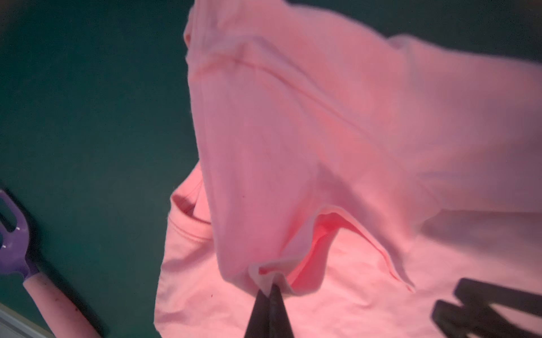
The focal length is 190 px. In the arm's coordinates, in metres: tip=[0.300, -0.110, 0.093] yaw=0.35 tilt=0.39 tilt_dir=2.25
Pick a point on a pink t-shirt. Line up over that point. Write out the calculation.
Pink t-shirt: pixel (322, 131)
Going straight down, the gripper lands at: (267, 282)
Offset right in the image ≈ 0.036 m
Offset up in the image ≈ 0.075 m
Image right, in the arm's axes = (cos(yaw), sin(yaw)) = (cos(0.35), sin(0.35)) = (0.939, 0.343)
Image up, in the arm's axes = (-sin(yaw), cos(yaw)) = (-0.343, 0.939)
Move = offset right · image right + offset up · image up = 0.036 · (0.939, 0.343) + 0.075 · (-0.343, 0.939) = (0.008, 0.083) m
Goal = tip + move = (0.300, -0.110) + (0.008, 0.083) = (0.308, -0.027) m
Length of the move = √(0.008² + 0.083²) = 0.083 m
Lined up to begin with (within 0.02 m)? 0.083 ≥ 0.02, so no
